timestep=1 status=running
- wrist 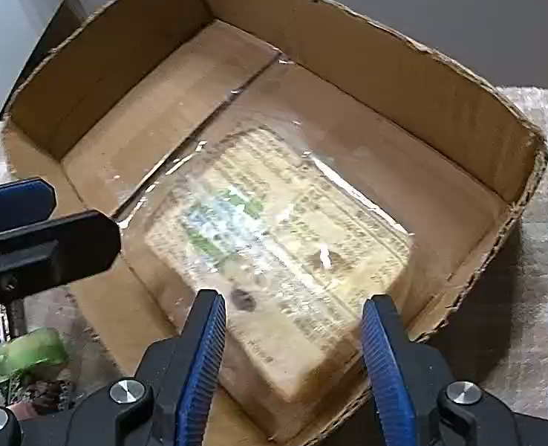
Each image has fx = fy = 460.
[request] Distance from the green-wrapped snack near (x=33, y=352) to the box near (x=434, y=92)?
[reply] Approx. 9.9 in
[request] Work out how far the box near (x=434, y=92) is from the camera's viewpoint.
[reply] Approx. 7.3 in
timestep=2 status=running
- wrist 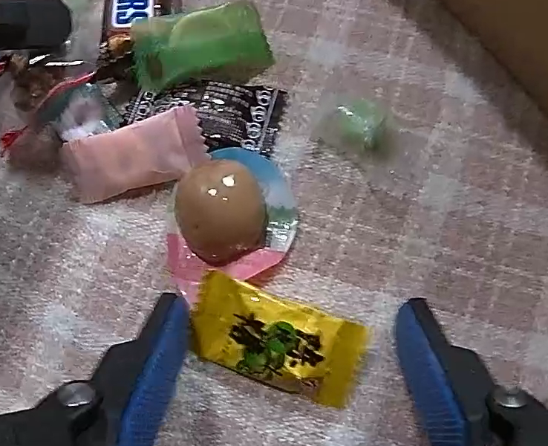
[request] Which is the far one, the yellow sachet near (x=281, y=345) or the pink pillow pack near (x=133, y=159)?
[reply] The pink pillow pack
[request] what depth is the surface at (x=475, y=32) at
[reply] Approx. 5.5 in
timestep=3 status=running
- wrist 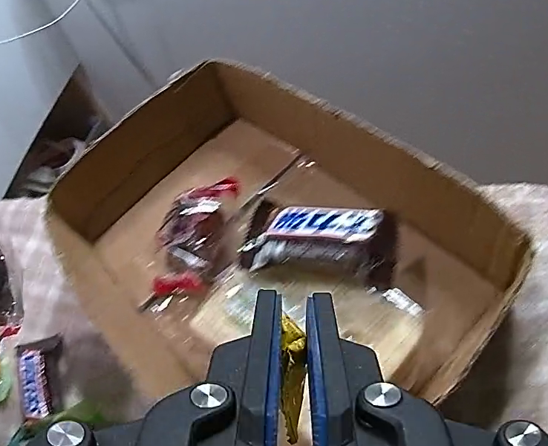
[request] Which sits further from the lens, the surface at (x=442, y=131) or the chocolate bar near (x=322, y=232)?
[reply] The surface at (x=442, y=131)
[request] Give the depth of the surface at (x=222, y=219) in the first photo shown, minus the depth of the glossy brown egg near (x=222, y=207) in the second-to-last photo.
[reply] 2.8 in
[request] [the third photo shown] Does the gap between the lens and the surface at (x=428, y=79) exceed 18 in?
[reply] Yes
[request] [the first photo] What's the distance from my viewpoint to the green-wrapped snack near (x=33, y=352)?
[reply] Approx. 9.1 in
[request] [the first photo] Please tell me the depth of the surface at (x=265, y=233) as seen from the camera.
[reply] Approx. 7.3 in
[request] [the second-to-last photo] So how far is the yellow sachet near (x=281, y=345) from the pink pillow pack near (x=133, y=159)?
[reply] Approx. 2.9 in
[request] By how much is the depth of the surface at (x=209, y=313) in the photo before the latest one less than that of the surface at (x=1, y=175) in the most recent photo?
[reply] 19.1 in
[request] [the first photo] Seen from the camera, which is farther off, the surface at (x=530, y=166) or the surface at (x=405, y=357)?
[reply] The surface at (x=530, y=166)
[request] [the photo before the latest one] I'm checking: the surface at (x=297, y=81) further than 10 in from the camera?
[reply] No
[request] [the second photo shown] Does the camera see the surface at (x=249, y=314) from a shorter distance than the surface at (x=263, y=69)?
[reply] Yes
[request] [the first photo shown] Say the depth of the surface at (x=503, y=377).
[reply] Approx. 6.8 in
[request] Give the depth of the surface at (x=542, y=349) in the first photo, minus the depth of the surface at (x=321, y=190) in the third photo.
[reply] -5.2 in
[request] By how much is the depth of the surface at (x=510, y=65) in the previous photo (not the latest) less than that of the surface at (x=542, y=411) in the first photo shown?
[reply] 1.1 in
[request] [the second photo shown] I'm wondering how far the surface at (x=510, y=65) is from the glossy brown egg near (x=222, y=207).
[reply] Approx. 4.2 in
